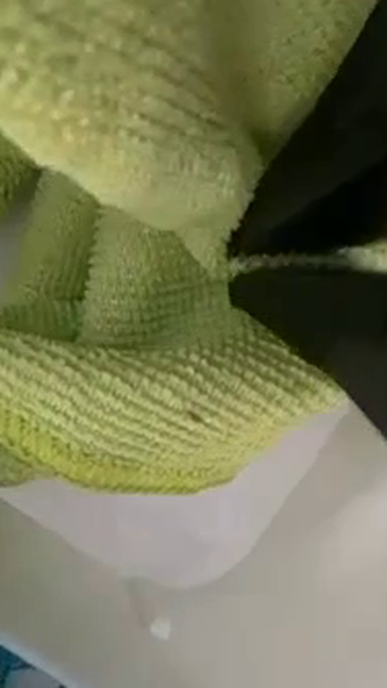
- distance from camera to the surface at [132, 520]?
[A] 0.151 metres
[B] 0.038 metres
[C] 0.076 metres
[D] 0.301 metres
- A
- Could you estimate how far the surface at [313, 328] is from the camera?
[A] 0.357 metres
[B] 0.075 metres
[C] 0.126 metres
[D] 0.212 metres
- B
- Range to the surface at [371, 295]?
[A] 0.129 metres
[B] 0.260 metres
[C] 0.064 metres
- C
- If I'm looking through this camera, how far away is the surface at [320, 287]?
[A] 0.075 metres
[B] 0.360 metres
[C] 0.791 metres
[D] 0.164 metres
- A
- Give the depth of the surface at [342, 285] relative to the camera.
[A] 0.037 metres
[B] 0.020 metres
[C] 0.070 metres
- C
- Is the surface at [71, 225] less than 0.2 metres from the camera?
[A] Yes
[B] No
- A
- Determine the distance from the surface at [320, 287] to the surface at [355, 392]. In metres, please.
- 0.013 metres.
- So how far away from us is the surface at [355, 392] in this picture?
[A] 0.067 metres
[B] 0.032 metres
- A
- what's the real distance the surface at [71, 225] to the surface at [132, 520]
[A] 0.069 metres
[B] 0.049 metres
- A
